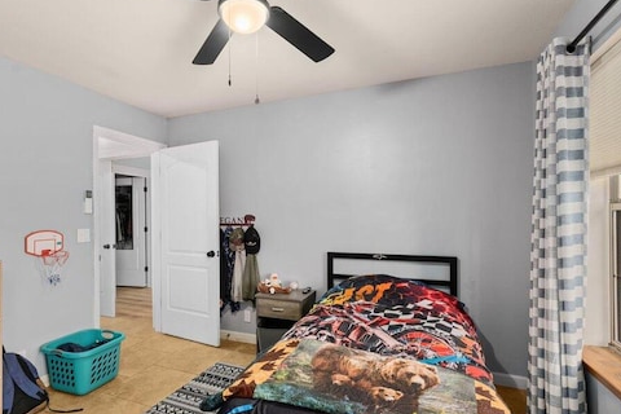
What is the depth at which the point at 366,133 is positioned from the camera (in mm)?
3374

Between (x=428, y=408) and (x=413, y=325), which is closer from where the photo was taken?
(x=428, y=408)

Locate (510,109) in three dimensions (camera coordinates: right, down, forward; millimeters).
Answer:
(1544, -754, 3016)

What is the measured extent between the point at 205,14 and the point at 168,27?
0.97 feet

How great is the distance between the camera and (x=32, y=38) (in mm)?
2243

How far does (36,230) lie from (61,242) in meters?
0.22

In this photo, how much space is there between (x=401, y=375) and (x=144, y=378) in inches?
92.4

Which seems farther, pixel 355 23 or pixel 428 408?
pixel 355 23

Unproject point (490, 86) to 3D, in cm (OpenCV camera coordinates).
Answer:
(142, -95, 306)

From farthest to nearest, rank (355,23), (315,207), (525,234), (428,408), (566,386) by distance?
(315,207) → (525,234) → (355,23) → (566,386) → (428,408)

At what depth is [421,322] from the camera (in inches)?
88.9

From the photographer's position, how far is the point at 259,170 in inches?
147

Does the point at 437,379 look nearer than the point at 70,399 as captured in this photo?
Yes

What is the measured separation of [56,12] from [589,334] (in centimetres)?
350

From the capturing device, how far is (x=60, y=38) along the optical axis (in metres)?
2.27

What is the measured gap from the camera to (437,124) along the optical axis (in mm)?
3179

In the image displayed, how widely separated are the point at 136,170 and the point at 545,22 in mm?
5319

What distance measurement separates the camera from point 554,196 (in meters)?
2.04

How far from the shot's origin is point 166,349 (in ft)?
11.2

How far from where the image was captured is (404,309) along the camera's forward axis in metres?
2.52

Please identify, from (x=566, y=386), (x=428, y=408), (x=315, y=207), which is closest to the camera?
(x=428, y=408)

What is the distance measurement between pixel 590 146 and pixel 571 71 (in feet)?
1.38

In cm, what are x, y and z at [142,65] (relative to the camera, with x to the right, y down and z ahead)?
(-131, -109, 272)
